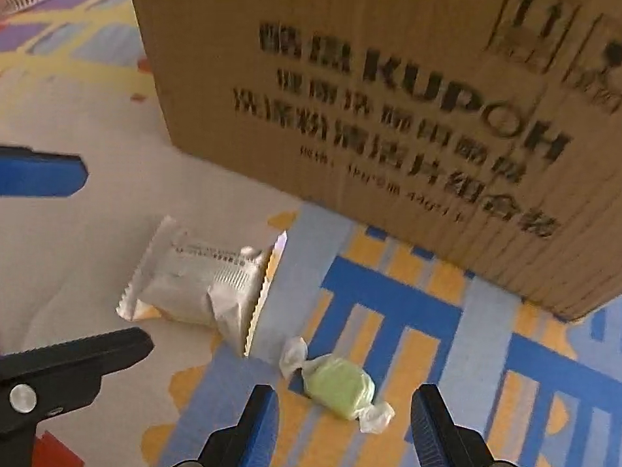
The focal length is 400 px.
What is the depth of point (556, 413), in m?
0.158
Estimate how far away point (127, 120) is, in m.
0.214
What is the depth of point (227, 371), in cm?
15.5
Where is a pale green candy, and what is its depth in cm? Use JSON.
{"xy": [333, 381], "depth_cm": 14.7}
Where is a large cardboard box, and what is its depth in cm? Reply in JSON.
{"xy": [435, 53], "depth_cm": 9.6}
